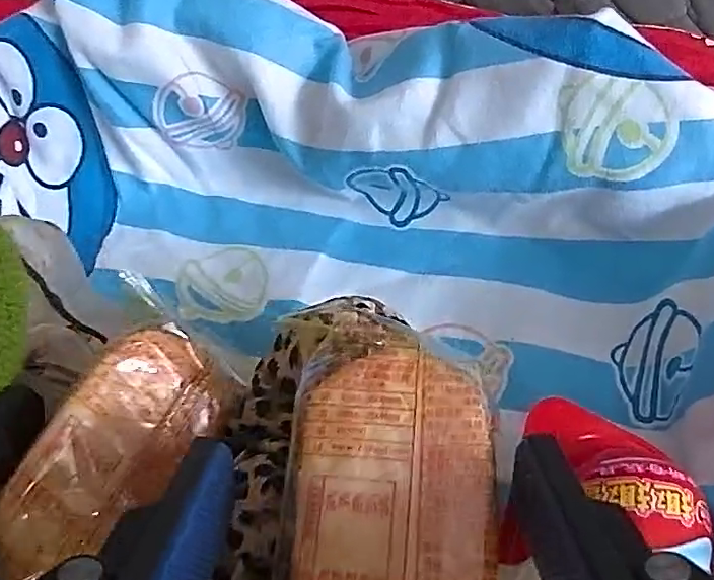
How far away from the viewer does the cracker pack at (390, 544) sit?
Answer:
It's 0.103 m away.
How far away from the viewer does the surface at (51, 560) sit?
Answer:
It's 0.116 m away.
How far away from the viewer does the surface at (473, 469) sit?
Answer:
It's 0.113 m away.
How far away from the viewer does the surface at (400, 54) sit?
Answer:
It's 0.198 m away.
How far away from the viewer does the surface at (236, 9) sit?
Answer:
It's 0.206 m away.
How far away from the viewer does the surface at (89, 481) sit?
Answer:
It's 0.129 m away.
